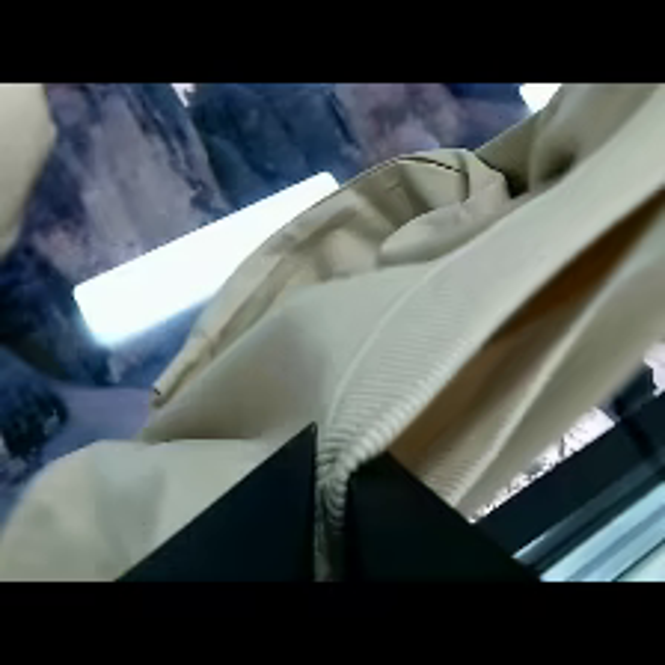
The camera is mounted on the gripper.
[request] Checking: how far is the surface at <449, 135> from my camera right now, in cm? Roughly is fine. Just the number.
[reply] 58
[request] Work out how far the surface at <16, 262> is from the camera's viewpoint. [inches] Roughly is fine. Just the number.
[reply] 20
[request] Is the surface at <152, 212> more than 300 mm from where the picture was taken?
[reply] Yes.
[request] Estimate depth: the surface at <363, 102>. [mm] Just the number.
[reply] 581
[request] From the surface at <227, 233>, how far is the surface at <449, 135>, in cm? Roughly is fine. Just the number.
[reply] 20
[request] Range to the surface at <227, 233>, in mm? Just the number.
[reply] 543
